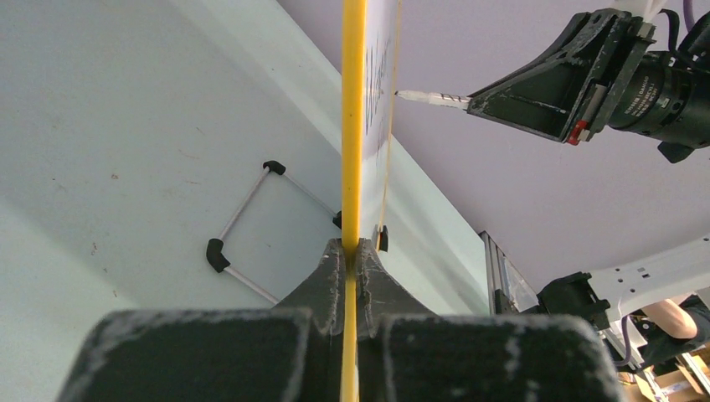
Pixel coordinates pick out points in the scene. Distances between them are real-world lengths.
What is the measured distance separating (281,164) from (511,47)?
0.54 meters

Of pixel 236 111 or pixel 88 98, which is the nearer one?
pixel 88 98

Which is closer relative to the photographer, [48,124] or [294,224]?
[48,124]

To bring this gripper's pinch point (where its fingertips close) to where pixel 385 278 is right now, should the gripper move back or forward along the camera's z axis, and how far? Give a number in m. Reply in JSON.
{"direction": "back", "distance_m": 0.051}

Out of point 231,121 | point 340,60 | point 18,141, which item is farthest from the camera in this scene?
point 340,60

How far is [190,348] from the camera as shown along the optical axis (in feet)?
0.10

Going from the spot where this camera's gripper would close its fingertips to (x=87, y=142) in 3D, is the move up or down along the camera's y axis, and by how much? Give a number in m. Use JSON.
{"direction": "up", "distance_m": 0.059}

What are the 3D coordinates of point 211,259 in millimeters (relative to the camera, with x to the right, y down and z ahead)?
(-106, 42, 261)

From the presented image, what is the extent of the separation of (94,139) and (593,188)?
33.37 inches

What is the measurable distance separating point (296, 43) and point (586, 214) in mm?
700

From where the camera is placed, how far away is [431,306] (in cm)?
46.3

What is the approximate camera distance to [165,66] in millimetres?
352

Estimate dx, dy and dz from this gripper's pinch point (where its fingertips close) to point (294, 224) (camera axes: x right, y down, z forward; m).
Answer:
(-0.060, 0.003, 0.204)

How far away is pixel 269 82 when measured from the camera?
19.43 inches

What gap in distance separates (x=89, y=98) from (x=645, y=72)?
1.415ft

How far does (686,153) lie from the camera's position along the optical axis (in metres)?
0.33

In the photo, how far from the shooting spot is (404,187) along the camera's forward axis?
65.1 cm

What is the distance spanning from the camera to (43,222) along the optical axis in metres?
0.20

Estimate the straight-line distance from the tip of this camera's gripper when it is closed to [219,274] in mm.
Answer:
154

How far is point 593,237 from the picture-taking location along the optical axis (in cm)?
79.7

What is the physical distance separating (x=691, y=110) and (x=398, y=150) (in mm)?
498

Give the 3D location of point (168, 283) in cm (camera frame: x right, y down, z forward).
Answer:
(-12.1, 5.3, 23.0)

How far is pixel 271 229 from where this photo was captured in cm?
32.7

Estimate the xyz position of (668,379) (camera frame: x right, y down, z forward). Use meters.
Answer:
(2.466, 1.414, 2.834)

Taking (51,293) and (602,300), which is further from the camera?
(602,300)

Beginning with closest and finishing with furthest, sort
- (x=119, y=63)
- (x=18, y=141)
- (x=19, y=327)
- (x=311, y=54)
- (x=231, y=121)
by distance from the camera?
1. (x=19, y=327)
2. (x=18, y=141)
3. (x=119, y=63)
4. (x=231, y=121)
5. (x=311, y=54)

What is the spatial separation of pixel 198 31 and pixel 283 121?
0.15 metres
